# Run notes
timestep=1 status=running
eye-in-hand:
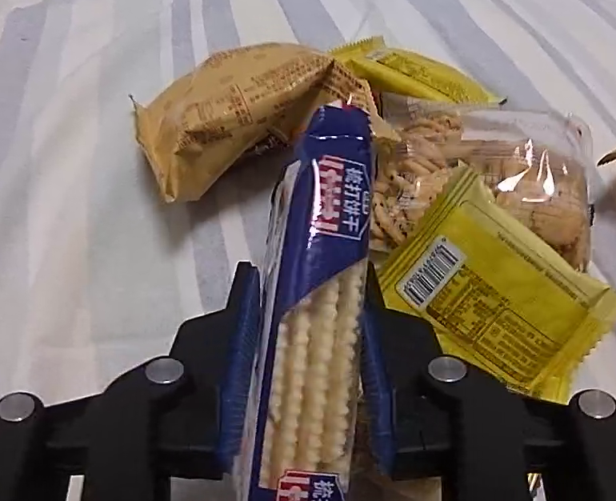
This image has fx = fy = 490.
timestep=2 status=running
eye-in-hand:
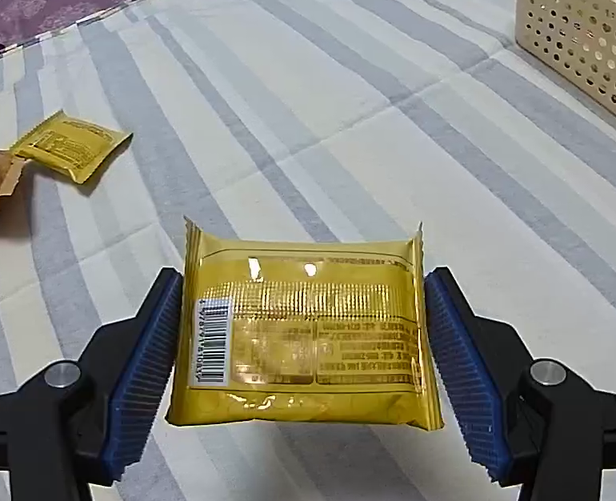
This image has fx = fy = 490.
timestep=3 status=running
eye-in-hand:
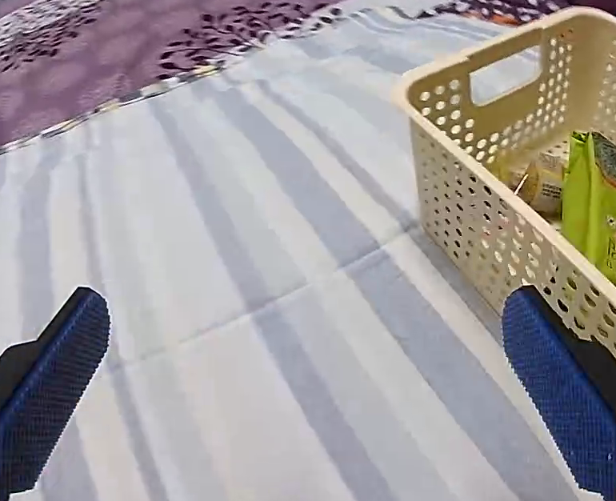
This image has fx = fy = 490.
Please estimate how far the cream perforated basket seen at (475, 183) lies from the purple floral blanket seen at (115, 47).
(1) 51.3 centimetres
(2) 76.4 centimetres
2
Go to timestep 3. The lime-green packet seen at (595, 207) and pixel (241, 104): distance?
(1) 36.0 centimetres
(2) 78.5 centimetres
1
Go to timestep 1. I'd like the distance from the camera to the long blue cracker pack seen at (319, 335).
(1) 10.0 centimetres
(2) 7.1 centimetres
1
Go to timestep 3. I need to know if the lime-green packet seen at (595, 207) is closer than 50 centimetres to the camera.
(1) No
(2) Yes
2
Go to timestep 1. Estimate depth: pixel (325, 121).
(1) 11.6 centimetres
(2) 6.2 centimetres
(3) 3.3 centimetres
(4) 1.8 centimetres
1
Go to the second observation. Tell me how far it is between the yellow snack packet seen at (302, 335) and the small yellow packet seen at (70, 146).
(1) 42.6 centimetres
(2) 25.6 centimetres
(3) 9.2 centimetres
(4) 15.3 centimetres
2
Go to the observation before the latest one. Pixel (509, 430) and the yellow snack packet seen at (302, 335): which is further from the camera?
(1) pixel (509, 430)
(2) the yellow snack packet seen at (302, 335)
2
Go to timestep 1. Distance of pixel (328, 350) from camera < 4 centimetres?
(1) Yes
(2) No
2
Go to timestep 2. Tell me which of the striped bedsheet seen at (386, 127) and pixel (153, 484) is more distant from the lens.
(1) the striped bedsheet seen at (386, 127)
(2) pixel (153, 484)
1
